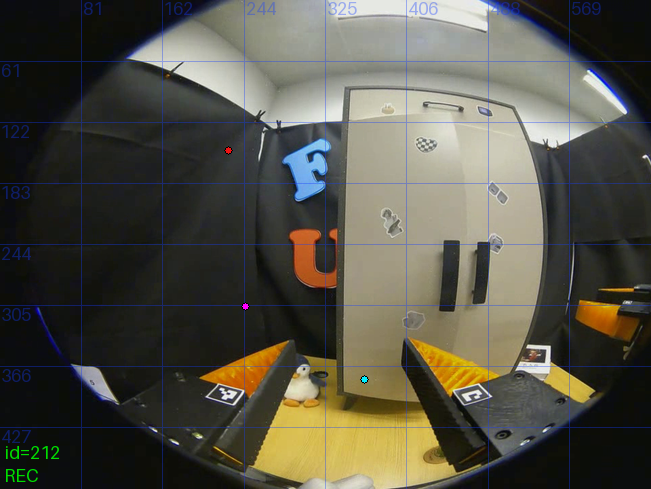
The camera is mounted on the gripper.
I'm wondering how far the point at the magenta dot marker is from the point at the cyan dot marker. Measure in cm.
69.1 centimeters

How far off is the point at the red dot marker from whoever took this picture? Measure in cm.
82.8 centimeters

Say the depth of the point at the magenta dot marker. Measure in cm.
93.3 centimeters

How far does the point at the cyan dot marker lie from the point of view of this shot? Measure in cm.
42.7 centimeters

